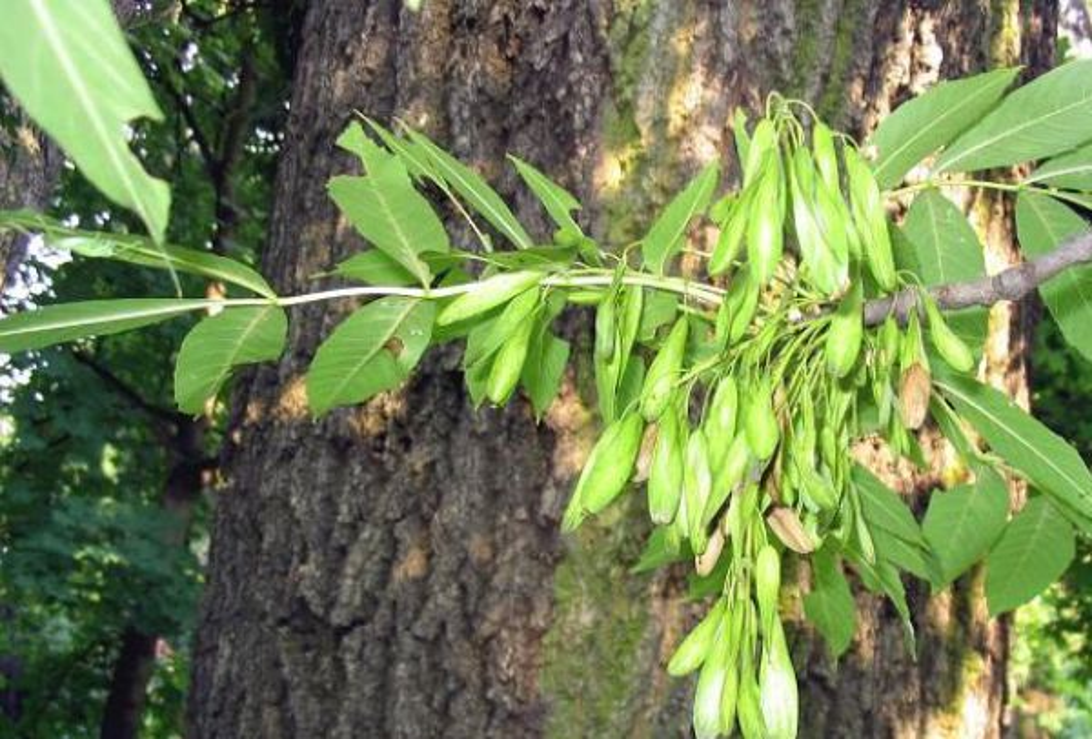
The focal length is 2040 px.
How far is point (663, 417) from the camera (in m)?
0.97
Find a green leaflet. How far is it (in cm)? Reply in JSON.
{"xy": [947, 257], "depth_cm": 108.6}
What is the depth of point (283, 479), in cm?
147.0
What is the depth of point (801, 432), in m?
0.98
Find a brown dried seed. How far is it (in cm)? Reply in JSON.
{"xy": [914, 395], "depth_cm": 96.9}
